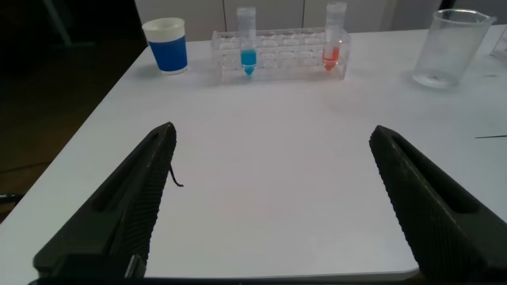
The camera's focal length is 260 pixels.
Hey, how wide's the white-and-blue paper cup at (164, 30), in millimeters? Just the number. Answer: 63
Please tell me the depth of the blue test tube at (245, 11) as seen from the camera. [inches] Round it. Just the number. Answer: 16
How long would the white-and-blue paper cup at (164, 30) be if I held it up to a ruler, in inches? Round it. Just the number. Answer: 4
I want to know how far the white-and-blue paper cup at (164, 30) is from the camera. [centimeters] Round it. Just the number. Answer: 45
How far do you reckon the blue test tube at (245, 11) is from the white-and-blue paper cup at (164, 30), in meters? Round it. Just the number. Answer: 0.15
